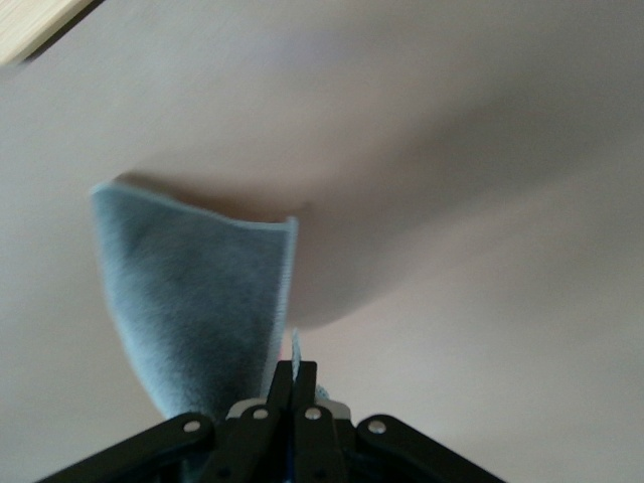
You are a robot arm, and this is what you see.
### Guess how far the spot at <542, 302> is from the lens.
Around 0.326 metres

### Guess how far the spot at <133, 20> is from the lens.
Around 0.215 metres

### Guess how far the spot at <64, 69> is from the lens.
Around 0.227 metres

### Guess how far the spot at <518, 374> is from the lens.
Around 0.373 metres

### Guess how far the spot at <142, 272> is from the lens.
Around 0.222 metres

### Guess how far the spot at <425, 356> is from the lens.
Around 0.356 metres

